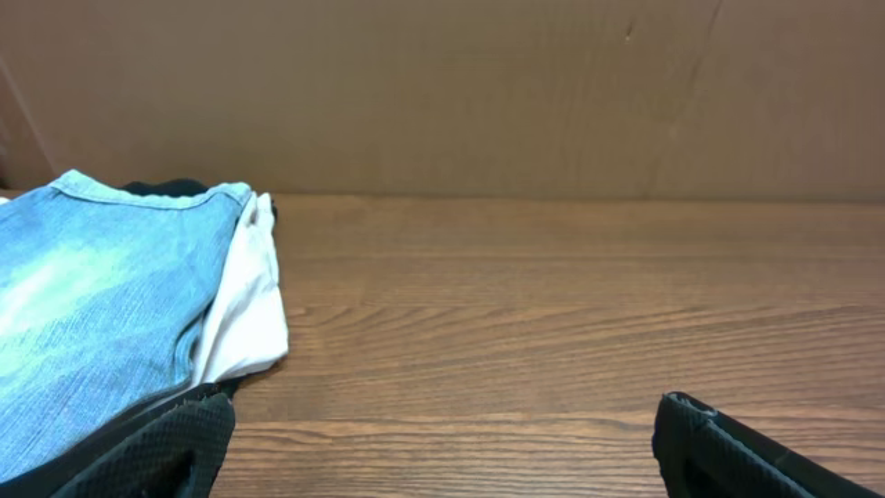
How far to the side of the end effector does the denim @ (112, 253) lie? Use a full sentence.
The lateral shift required before the jaws line up with the denim @ (112, 253) is 29.3 cm to the left.
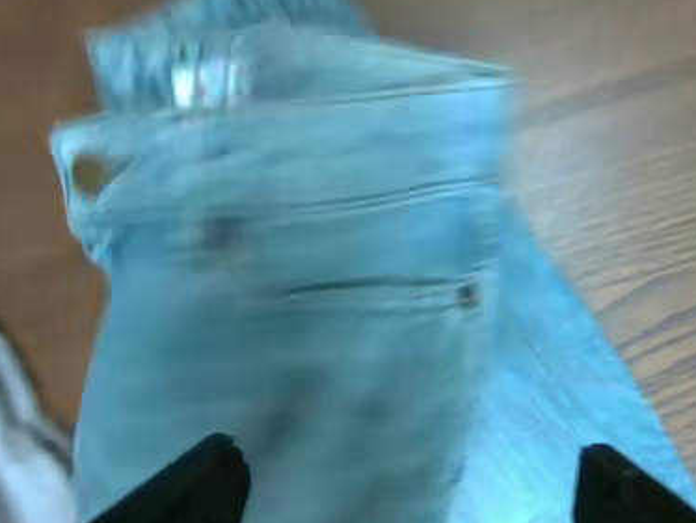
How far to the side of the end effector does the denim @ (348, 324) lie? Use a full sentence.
The lateral shift required before the jaws line up with the denim @ (348, 324) is 2.7 cm to the left.
